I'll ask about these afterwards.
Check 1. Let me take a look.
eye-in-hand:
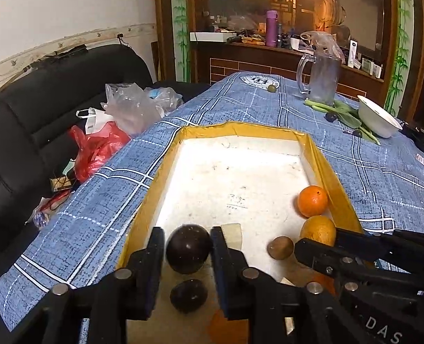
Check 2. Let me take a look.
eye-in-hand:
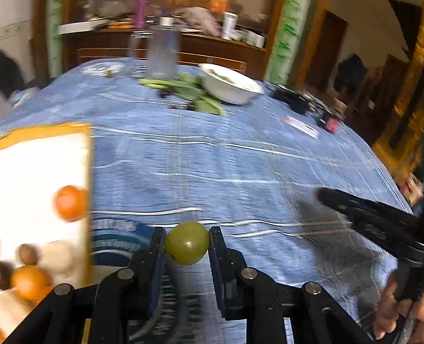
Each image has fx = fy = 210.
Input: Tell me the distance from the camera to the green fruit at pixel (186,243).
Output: 10.4 centimetres
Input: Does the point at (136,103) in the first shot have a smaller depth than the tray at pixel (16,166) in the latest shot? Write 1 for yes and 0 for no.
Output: 0
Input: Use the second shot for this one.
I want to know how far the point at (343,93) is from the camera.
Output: 285.4 centimetres
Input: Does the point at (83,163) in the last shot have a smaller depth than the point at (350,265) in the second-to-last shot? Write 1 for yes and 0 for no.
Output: 0
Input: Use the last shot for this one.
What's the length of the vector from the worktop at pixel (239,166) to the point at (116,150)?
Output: 16.9 centimetres
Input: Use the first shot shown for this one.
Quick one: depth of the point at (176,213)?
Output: 20.9 centimetres
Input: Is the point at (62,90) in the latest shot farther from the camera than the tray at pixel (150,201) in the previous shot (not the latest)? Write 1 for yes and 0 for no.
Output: 1
